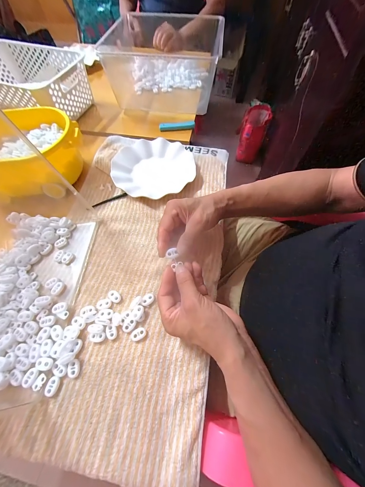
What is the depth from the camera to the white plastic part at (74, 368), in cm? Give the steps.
Edges: (74, 359), (73, 378)
True size across the view ≈ 2.7 cm
Size in the image = √((74 - 73)² + (378 - 359)²) = 19 px
Focal length ≈ 190 px
Depth = focal length · true size / size in the image = 190 · 2.7 / 19 = 27.0 cm
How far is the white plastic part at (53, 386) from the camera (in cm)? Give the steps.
Edges: (56, 376), (47, 397)
True size across the view ≈ 3.1 cm
Size in the image = √((56 - 47)² + (397 - 376)²) = 23 px
Depth = focal length · true size / size in the image = 190 · 3.1 / 23 = 25.6 cm
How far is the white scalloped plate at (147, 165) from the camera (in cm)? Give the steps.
Edges: (110, 168), (195, 168)
True size across the view ≈ 19.6 cm
Size in the image = 195 - 110 = 85 px
Depth = focal length · true size / size in the image = 190 · 19.6 / 85 = 43.8 cm
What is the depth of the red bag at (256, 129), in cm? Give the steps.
Edges: (263, 103), (241, 162)
True size across the view ≈ 37.5 cm
Size in the image = √((263 - 241)² + (162 - 103)²) = 63 px
Depth = focal length · true size / size in the image = 190 · 37.5 / 63 = 113.1 cm
